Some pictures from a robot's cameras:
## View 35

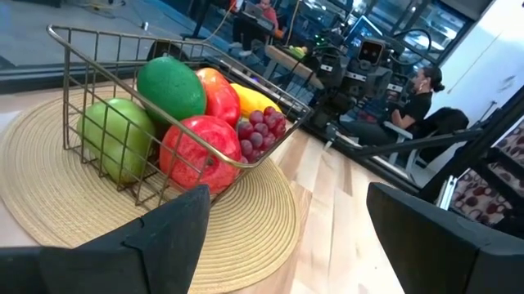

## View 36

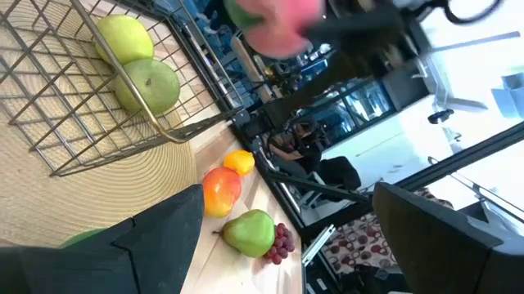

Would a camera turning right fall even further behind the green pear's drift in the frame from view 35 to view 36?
no
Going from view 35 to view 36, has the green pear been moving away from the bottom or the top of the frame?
the top
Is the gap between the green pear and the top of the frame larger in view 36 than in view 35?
yes
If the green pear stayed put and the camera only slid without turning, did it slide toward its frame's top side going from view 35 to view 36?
yes
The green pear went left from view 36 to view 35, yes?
yes
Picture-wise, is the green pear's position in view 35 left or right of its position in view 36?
left
